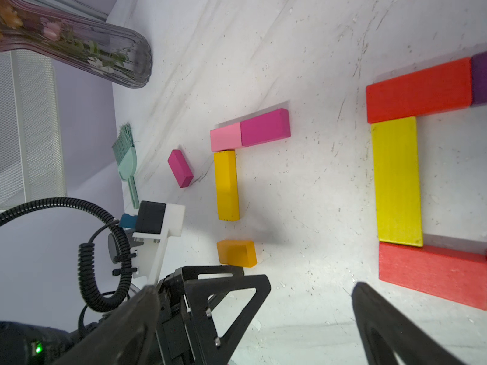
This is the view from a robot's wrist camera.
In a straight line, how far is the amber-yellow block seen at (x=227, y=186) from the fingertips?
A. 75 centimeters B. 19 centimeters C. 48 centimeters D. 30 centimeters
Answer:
B. 19 centimeters
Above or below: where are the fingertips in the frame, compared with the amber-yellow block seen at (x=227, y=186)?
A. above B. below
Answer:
B. below
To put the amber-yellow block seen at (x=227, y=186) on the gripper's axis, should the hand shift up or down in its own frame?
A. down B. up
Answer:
A. down
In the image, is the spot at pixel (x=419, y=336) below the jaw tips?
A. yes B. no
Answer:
A. yes
